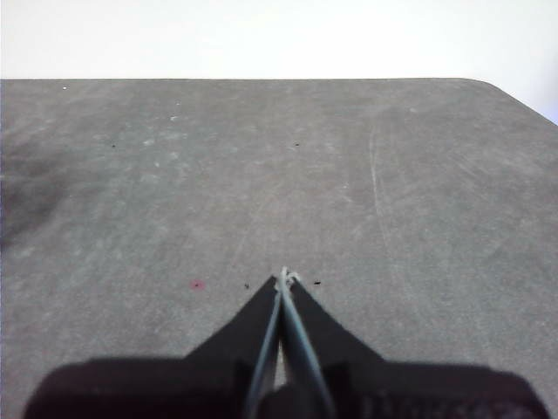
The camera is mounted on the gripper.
**dist pixel (151, 246) to pixel (434, 212), in cm?**
26.4

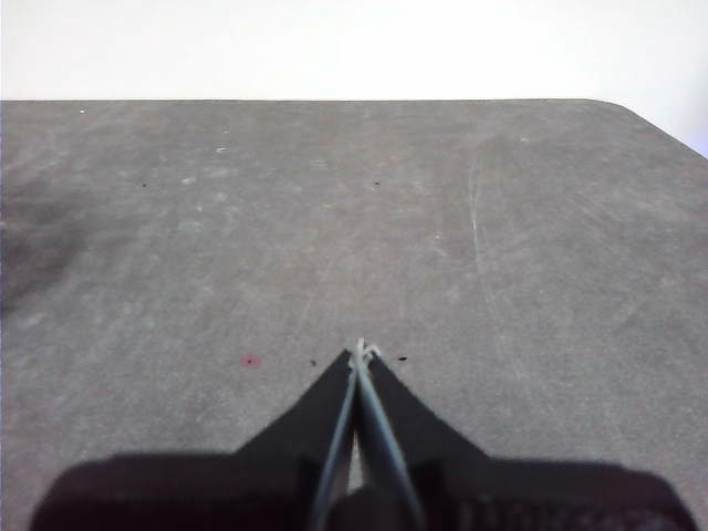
**dist pixel (100, 35) to pixel (439, 103), in cm?**
47.4

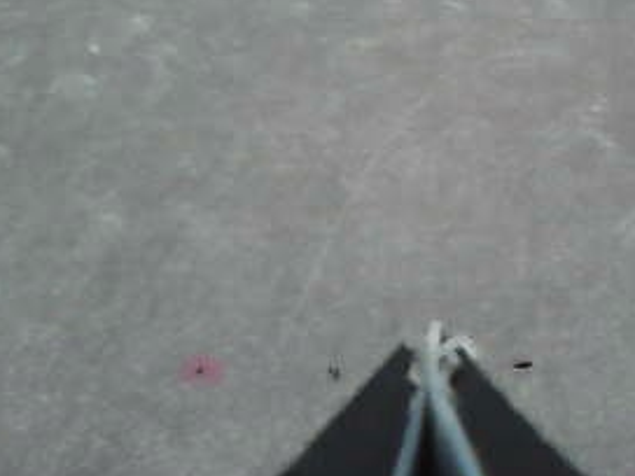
**dist pixel (500, 407) to pixel (489, 122), in cm?**
30.5

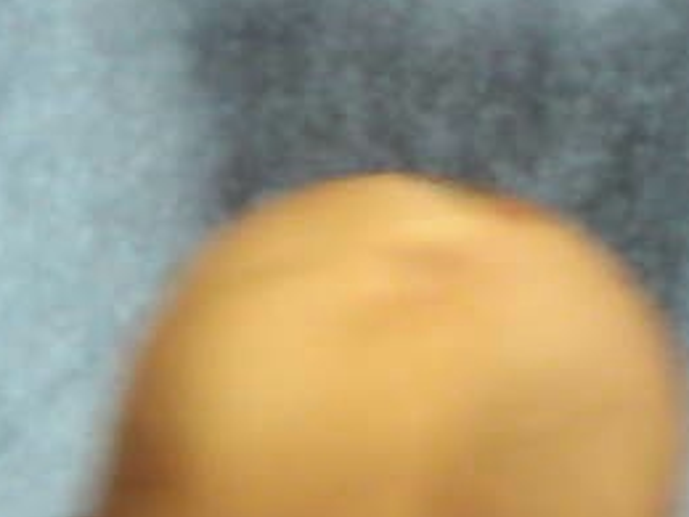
**dist pixel (539, 99) to pixel (518, 277), in cm?**
3.9

